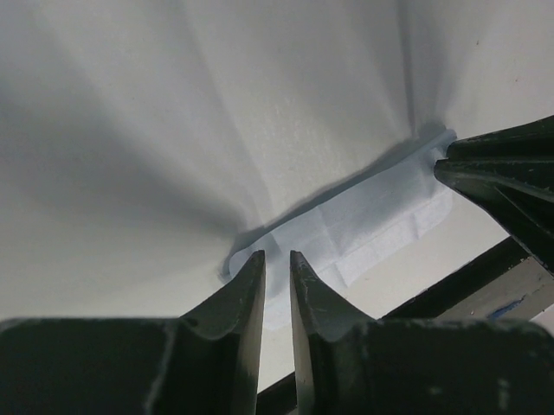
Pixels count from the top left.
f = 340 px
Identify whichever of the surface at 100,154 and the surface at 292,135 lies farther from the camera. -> surface at 292,135
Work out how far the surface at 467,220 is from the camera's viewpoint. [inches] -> 8.9
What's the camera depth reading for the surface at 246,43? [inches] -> 4.5
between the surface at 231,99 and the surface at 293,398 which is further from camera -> surface at 293,398
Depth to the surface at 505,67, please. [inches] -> 6.7
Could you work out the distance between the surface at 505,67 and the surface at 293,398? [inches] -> 9.8
